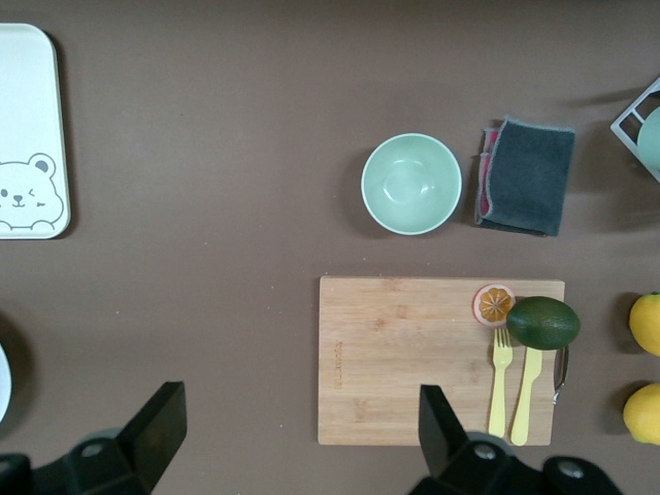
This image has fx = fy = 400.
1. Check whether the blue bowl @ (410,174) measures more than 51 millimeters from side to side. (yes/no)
Yes.
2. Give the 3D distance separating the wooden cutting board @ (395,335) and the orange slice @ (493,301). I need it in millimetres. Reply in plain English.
Estimated: 137 millimeters.
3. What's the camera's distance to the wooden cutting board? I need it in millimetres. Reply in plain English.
Looks like 537 millimeters.
